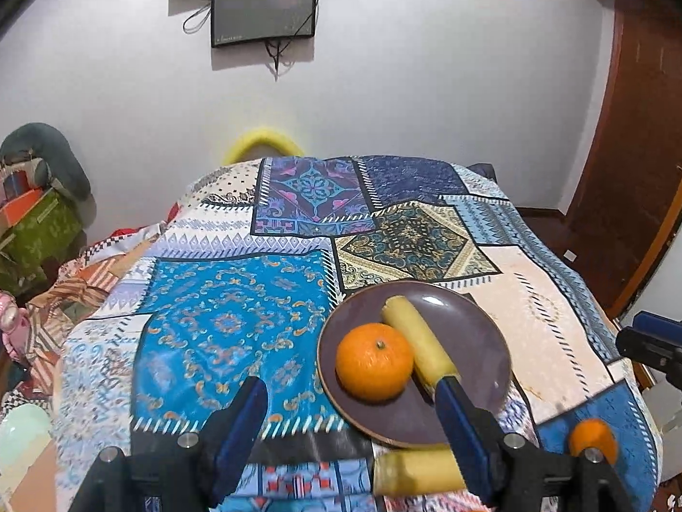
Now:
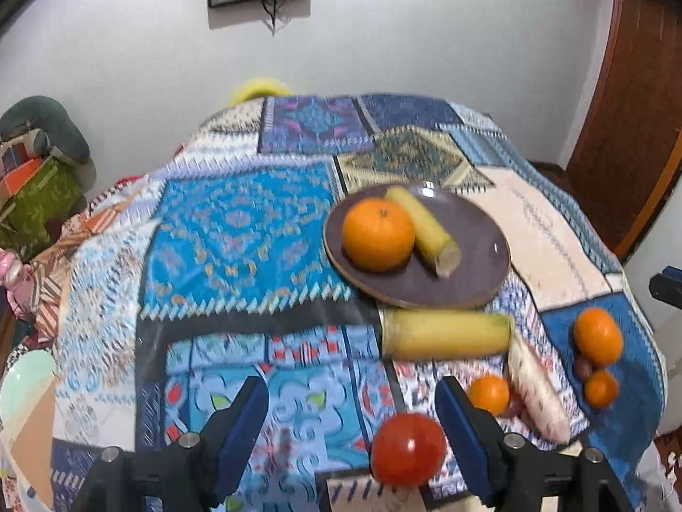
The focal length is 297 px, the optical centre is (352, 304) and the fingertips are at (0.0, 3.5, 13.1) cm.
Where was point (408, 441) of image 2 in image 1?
out of view
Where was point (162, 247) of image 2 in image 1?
[150, 355]
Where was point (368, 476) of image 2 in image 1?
out of view
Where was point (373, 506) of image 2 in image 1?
out of view
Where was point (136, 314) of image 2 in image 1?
[129, 424]
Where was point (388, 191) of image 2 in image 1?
[388, 303]
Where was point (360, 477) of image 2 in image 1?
out of view
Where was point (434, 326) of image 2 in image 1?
[425, 469]
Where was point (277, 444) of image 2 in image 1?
out of view
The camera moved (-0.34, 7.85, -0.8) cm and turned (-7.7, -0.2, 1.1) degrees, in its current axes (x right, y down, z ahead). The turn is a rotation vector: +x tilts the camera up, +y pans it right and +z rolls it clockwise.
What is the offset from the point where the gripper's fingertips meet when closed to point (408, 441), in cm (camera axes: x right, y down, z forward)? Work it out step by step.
In image 1: out of view, so can't triangulate
Estimated depth ≈ 15.0 cm
Right of the camera ≈ 3.1 cm
Down from the camera ≈ 7.6 cm
From the fingertips = (right, down, depth) − fingertips = (3.1, 7.6, 15.0) − (0.0, 3.5, 13.1) = (3.1, 4.1, 1.9) cm
Is that point where the fingertips would close? no
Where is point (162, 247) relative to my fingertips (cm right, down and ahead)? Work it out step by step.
In image 1: (150, 355)
Lens distortion: too large to triangulate
Estimated depth ≈ 25.0 cm
Right of the camera ≈ -19.1 cm
Down from the camera ≈ -5.7 cm
From the fingertips = (right, down, depth) − fingertips = (-19.1, -5.7, 25.0) − (0.0, 3.5, 13.1) = (-19.1, -9.2, 11.9) cm
Is that point where the fingertips would close? no
